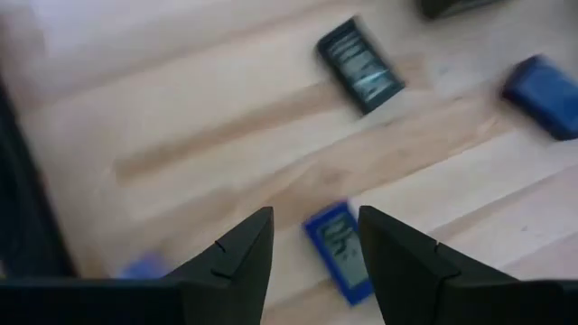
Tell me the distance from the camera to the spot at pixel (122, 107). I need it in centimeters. 19.6 cm.
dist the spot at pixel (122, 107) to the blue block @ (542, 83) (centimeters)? 29.6 cm.
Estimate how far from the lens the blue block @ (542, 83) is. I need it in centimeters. 20.9 cm.
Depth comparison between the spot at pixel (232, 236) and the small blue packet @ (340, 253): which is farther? The small blue packet @ (340, 253).
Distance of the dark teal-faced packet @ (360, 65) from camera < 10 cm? Nope.
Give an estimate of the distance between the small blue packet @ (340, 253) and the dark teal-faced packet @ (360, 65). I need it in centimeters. 12.8 cm.
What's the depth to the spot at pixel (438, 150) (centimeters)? 21.5 cm.
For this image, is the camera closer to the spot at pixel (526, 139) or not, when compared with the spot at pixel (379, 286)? Nope.
